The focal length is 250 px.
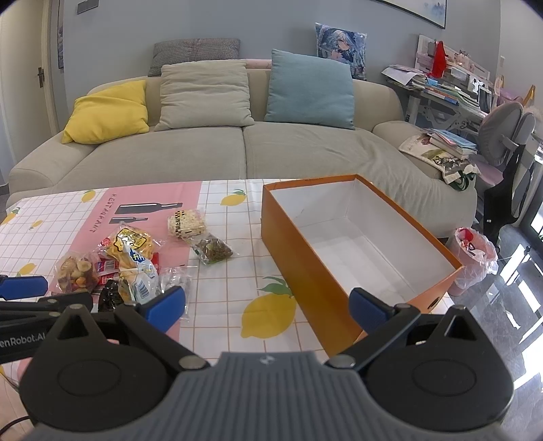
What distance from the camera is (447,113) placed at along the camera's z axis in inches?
46.16

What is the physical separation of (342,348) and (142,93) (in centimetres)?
136.9

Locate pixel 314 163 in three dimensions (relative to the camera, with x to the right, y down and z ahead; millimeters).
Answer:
(147, -211, 802)

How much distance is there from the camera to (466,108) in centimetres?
84.6

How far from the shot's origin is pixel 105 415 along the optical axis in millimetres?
32

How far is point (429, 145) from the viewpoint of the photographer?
3.166 ft

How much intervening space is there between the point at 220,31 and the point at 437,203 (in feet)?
4.690

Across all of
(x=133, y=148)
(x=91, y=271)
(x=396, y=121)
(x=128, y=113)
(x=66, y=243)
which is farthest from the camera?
(x=396, y=121)

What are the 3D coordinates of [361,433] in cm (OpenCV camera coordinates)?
(1.7, 3.7, 3.3)

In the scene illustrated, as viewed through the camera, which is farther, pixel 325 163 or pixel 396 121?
pixel 396 121

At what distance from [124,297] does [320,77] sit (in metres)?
1.264

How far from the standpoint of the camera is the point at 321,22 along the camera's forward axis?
112.6 cm

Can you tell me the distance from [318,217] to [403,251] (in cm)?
18.9

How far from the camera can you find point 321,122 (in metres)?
1.147

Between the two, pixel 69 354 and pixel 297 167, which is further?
pixel 297 167

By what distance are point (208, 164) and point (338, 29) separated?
3.853ft

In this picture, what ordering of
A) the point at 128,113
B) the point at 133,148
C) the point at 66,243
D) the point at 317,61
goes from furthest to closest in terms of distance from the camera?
the point at 317,61 > the point at 128,113 > the point at 133,148 > the point at 66,243

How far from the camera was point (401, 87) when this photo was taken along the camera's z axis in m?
1.281

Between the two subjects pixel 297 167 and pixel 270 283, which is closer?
pixel 270 283

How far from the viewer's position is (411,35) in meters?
1.149

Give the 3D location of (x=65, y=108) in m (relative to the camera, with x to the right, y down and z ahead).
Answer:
(-1.528, -0.902, 1.284)

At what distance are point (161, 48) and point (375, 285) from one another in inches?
60.26

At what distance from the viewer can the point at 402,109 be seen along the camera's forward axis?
1.316 m
